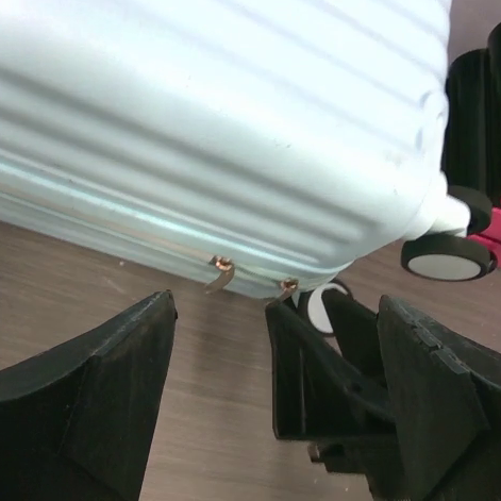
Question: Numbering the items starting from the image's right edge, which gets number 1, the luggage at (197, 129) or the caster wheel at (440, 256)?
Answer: The caster wheel.

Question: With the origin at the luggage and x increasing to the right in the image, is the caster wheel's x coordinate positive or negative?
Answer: Positive.

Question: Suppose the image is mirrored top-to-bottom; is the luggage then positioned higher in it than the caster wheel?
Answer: No.

